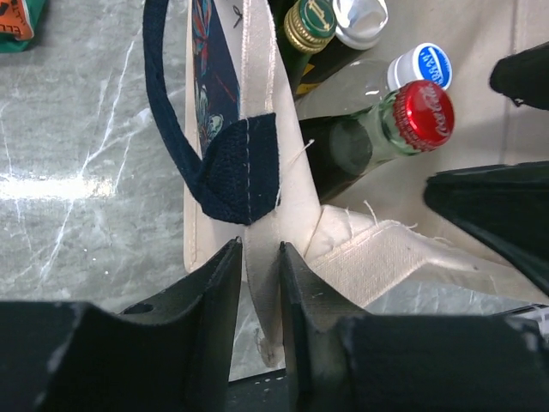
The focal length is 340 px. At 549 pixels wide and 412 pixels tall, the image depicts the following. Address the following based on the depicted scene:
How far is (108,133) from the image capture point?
1.009ft

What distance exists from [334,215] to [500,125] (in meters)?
0.116

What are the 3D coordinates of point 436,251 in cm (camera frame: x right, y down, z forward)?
(6.6, 1.8, 13.6)

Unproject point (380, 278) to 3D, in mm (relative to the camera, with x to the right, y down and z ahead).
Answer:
(44, 29, 137)

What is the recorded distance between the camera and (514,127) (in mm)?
182

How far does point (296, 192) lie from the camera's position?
149 mm

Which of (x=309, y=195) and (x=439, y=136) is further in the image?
(x=309, y=195)

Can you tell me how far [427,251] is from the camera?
0.446 feet

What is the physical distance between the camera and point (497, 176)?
90mm

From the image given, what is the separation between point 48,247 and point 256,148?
25.0 cm

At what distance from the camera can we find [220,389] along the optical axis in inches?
3.86

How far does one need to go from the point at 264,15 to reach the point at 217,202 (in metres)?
0.067

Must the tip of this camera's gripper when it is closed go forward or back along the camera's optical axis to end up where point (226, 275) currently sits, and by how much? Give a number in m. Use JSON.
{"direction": "back", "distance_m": 0.044}

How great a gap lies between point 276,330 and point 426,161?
148 millimetres

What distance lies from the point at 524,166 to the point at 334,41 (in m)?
0.200

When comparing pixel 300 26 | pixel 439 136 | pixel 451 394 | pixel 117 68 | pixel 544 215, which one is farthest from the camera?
pixel 117 68

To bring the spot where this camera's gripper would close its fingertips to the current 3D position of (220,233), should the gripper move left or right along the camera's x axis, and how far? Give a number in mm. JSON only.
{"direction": "left", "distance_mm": 44}

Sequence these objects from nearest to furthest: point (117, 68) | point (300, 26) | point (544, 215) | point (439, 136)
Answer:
1. point (544, 215)
2. point (439, 136)
3. point (300, 26)
4. point (117, 68)

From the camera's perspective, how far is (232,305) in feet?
0.404

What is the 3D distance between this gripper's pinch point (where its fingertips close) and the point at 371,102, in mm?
123

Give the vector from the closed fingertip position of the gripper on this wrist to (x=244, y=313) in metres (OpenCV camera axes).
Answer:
(-0.023, 0.090, 0.193)

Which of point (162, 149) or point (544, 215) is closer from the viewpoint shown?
point (544, 215)

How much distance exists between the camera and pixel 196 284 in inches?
3.69

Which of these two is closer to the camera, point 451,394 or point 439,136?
point 451,394

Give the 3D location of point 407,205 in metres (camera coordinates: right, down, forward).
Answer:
(0.090, -0.002, 0.225)

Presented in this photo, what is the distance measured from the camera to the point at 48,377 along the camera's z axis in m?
0.030

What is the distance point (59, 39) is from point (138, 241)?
0.195 meters
